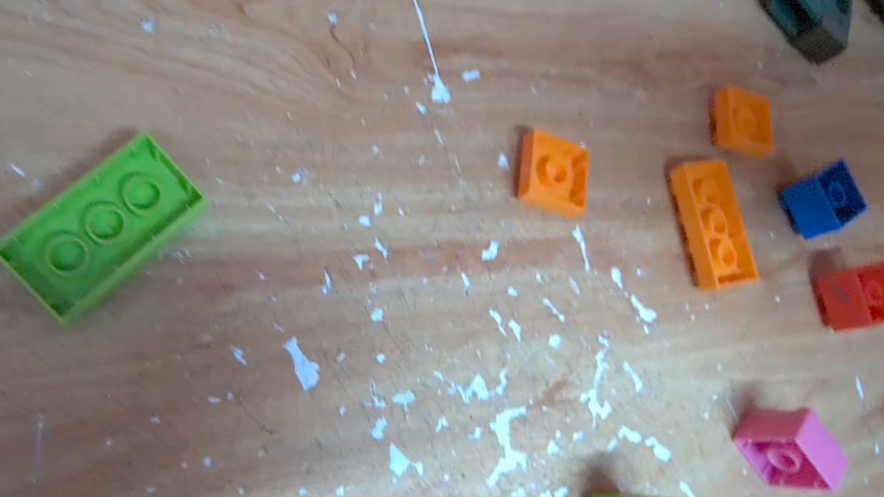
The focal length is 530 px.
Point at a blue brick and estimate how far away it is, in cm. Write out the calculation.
Position in the image: (822, 201)
Edge pixels: (789, 220), (857, 186)
Size in pixels = √((857 − 789)² + (220 − 186)²) = 76 px
Actual size ≈ 4.2 cm
Depth = focal length × actual size / size in pixels = 530 × 4.2 / 76 = 29.3 cm
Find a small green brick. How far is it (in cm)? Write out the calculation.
Position in the image: (100, 231)
Edge pixels: (28, 288), (176, 166)
Size in pixels = √((176 − 28)² + (288 − 166)²) = 192 px
Actual size ≈ 6.4 cm
Depth = focal length × actual size / size in pixels = 530 × 6.4 / 192 = 17.7 cm
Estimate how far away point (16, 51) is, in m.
0.196
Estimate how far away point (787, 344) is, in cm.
30.1
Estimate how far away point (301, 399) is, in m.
0.207
